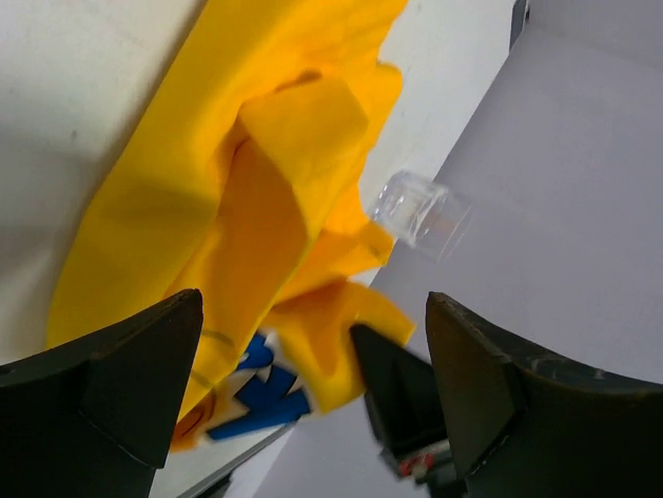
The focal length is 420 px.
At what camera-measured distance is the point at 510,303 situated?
611mm

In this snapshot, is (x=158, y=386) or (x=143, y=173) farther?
(x=143, y=173)

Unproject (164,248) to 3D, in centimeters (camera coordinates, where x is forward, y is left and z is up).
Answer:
(17.1, 6.9, 0.0)

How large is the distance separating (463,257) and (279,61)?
52.2 cm

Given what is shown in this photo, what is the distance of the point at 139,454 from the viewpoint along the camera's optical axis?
10.1cm

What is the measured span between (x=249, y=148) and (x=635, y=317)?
597 millimetres

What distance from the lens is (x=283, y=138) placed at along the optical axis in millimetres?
175

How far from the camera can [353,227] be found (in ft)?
1.244

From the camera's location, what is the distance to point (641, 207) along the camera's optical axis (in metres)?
0.559

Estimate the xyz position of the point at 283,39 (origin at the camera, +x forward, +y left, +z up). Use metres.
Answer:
(0.164, 0.019, 0.083)

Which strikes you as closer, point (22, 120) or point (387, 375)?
point (22, 120)

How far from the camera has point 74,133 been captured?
0.143m

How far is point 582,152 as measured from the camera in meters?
0.586

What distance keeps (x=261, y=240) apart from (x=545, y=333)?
53.4 cm

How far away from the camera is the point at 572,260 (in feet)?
1.919

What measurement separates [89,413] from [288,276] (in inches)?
4.82

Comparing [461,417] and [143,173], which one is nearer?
[461,417]

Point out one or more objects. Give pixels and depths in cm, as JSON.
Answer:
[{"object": "cloth", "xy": [261, 187], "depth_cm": 18.9}]
